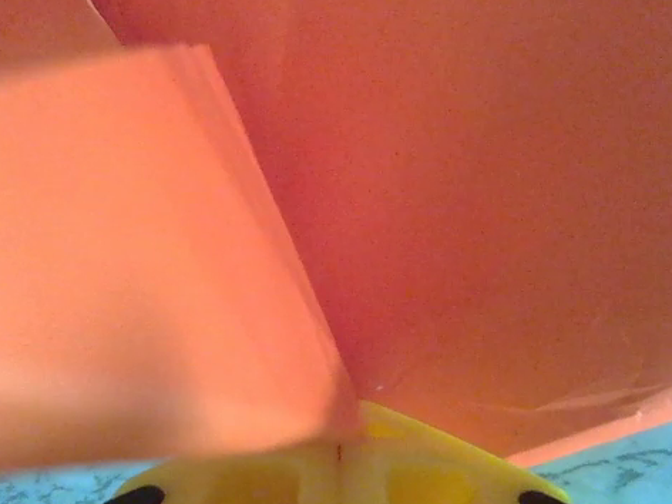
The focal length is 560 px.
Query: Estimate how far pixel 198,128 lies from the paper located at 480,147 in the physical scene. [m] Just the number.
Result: 0.046
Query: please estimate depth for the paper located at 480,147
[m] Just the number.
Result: 0.085
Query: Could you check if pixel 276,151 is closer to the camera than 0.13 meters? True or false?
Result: True.
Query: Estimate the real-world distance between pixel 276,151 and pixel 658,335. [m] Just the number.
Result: 0.065
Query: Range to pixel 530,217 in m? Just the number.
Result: 0.085
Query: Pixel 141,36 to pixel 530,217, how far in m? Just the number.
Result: 0.069
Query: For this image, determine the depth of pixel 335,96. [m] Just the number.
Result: 0.089
